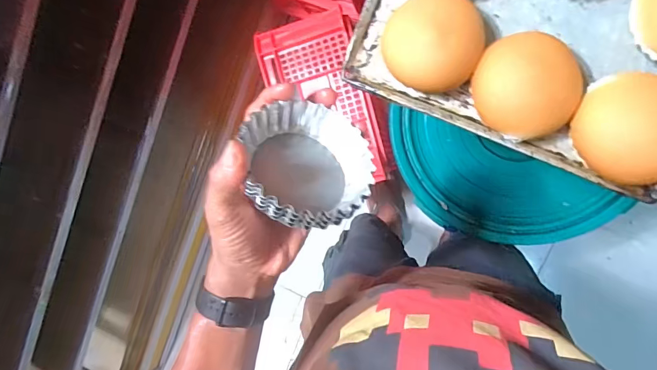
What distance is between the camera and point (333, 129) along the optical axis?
1.046ft

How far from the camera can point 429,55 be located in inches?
14.05

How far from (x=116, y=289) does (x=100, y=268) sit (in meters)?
0.222

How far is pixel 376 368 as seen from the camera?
297mm

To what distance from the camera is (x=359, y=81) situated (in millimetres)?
419

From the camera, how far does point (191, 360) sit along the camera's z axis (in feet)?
1.033

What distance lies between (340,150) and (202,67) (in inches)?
39.59

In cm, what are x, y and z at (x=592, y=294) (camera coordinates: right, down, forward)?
(79.4, 33.1, 118.6)

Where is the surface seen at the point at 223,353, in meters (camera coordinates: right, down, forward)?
(-0.085, 0.137, 0.319)

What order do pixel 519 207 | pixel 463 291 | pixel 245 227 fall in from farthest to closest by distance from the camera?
1. pixel 519 207
2. pixel 463 291
3. pixel 245 227

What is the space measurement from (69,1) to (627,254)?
1.460 m

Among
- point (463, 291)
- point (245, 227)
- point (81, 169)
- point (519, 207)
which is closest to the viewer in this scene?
point (245, 227)

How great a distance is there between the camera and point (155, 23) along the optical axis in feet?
2.891

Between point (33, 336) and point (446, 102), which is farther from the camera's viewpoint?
point (33, 336)

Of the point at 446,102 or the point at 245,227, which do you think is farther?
the point at 446,102

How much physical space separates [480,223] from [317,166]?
486 mm

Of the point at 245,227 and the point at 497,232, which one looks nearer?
the point at 245,227

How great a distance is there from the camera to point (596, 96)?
340 millimetres

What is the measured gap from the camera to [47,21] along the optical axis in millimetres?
646

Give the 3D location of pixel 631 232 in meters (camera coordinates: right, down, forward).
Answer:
(0.850, 0.133, 1.102)

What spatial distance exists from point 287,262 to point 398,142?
0.443 meters

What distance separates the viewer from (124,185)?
3.214 feet

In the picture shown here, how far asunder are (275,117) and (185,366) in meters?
0.211
